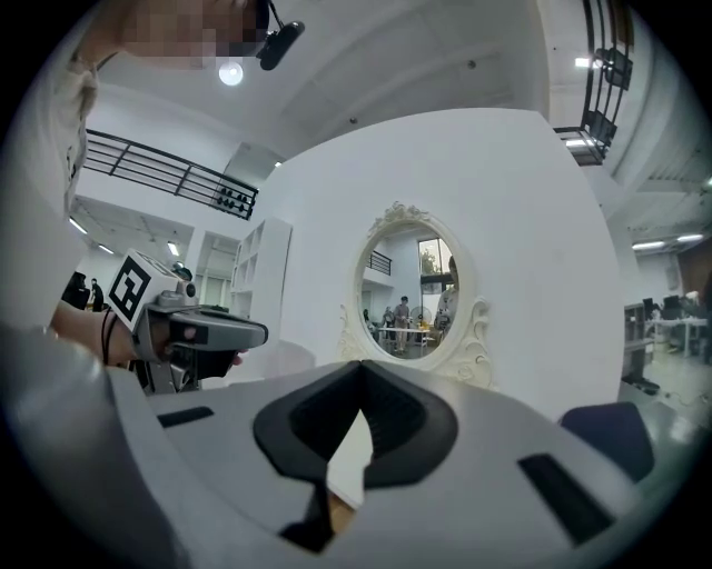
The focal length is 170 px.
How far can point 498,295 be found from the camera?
427mm

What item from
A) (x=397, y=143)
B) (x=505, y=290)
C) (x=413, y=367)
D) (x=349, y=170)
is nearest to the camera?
(x=505, y=290)

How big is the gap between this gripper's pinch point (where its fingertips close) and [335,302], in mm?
778

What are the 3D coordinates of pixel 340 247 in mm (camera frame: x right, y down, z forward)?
(-104, -187, 932)

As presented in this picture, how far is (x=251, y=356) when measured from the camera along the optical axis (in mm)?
1095

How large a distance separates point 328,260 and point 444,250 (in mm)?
638

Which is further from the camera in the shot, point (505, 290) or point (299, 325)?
point (299, 325)

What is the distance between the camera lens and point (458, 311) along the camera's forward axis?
0.490 meters

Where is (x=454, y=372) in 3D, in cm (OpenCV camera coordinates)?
(30.4, 29.7, 45.7)

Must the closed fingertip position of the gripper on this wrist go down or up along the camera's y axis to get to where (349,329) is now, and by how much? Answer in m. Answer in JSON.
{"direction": "down", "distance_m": 0.175}

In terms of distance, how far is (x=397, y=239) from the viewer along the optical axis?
713 mm

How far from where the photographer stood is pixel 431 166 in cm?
64.2

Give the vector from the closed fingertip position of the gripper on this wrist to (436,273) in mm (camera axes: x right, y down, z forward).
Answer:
(292, -77, 481)

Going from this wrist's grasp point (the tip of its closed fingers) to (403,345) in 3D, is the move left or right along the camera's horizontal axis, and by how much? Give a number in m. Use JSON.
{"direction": "right", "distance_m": 0.179}

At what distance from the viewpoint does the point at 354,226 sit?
0.894 m

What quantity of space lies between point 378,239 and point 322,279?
427mm

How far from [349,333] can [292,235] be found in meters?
1.080

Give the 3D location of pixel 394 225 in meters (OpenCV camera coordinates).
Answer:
(0.151, -0.240, 0.698)

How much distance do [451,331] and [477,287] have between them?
0.546 ft

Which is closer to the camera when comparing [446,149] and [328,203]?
[446,149]

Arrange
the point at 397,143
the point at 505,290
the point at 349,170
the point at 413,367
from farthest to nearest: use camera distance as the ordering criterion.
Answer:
the point at 349,170
the point at 397,143
the point at 413,367
the point at 505,290

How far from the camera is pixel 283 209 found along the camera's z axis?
5.697 ft

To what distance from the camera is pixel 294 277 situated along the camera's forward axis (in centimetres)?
122.2

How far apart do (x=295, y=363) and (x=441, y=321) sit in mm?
963

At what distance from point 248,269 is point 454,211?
1.618 m

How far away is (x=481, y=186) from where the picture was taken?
1.630 feet

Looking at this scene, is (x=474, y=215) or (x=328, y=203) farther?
(x=328, y=203)
